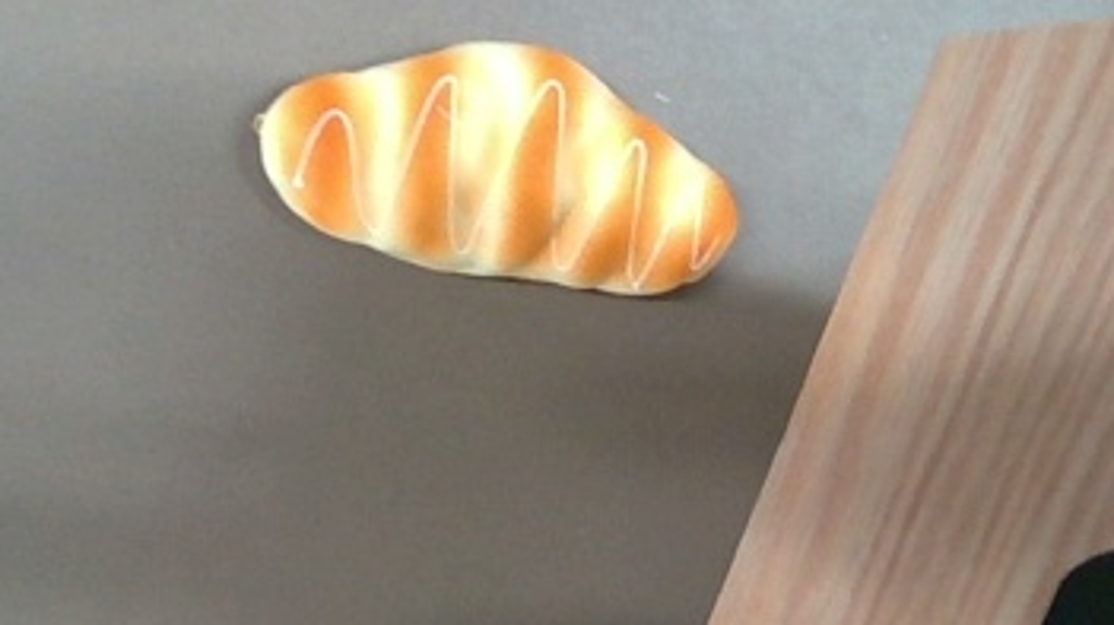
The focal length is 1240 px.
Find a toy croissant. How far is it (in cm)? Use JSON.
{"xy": [496, 169], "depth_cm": 32.0}
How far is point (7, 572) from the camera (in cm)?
37.2
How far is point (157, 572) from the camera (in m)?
0.377
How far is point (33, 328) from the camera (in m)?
0.353
